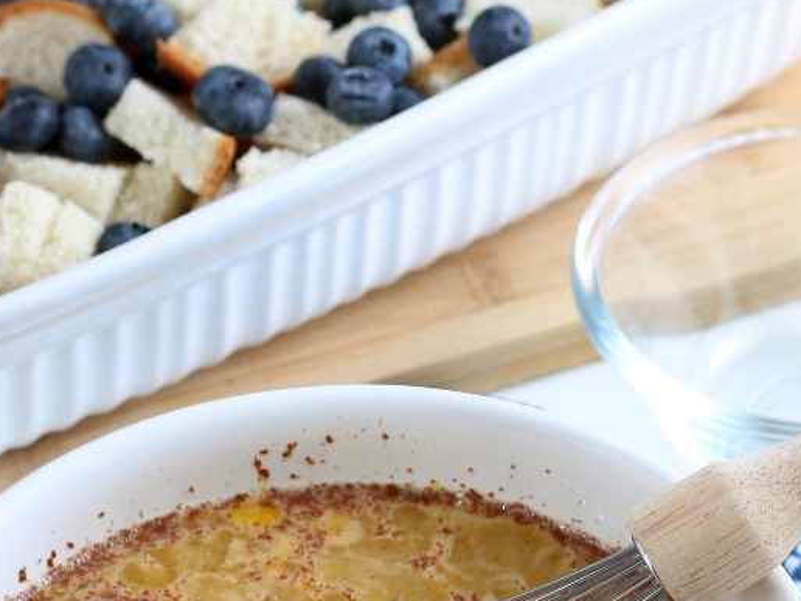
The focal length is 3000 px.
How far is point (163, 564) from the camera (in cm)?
70.7
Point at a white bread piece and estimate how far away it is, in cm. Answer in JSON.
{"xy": [247, 31], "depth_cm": 90.0}
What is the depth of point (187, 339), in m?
0.844
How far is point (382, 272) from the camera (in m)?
0.881
